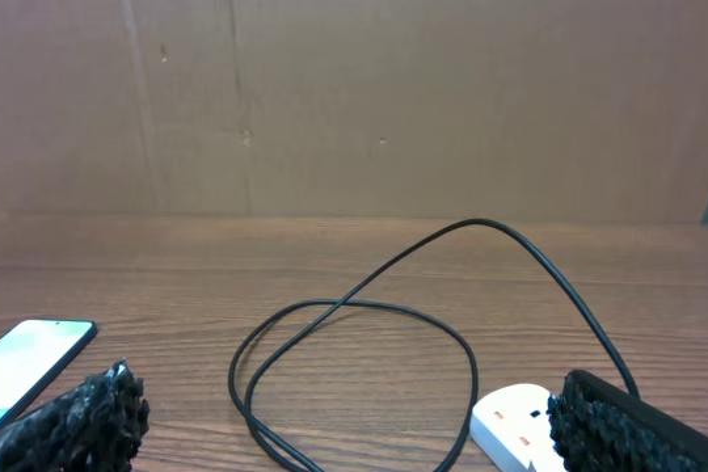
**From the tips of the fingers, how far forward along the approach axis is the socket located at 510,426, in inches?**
~5.0 inches.

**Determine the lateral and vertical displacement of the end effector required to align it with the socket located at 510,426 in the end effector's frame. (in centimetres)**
Right 10.0 centimetres, then down 15.6 centimetres.

